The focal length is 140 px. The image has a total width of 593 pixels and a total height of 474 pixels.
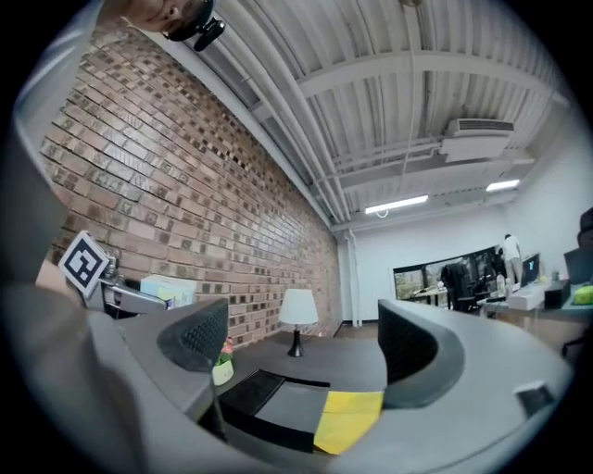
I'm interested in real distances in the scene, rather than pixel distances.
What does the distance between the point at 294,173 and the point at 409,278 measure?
3.652 meters

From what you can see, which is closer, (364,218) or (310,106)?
(310,106)

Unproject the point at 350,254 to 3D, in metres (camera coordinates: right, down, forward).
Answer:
(1.383, 0.538, 3.468)

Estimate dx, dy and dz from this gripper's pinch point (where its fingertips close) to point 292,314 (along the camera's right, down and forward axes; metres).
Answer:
(-0.018, 0.352, 0.533)

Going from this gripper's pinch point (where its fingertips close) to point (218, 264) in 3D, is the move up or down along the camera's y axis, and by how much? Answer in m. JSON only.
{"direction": "down", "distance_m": 0.107}

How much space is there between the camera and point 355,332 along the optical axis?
246.6cm

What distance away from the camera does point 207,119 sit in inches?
25.45

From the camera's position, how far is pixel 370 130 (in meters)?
1.503

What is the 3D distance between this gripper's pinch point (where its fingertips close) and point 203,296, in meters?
0.658

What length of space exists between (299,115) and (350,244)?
3105 millimetres

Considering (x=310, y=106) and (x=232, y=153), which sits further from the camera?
(x=310, y=106)

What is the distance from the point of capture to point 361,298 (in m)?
3.149

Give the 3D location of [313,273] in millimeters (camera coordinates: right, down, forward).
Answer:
(222, 550, 1858)

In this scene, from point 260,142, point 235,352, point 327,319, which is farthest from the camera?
point 327,319

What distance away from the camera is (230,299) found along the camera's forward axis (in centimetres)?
67.1

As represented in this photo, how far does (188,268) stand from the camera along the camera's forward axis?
1.671 ft

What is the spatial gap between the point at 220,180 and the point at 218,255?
43.9 centimetres

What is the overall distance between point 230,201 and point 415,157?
2.323 metres

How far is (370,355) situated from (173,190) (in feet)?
3.995

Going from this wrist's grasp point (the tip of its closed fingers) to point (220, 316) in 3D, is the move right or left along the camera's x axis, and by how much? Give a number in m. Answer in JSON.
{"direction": "left", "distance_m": 0.040}

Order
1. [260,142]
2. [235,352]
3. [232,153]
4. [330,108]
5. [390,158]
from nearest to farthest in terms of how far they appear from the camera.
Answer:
[235,352], [232,153], [260,142], [330,108], [390,158]

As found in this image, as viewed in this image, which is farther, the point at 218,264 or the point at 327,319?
the point at 327,319

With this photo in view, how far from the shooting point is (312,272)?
5.993ft

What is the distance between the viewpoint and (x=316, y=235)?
2245 mm

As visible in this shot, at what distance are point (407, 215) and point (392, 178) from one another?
1262mm

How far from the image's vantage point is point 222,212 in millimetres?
733

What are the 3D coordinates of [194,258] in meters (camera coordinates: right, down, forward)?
(-0.467, 0.115, 0.543)
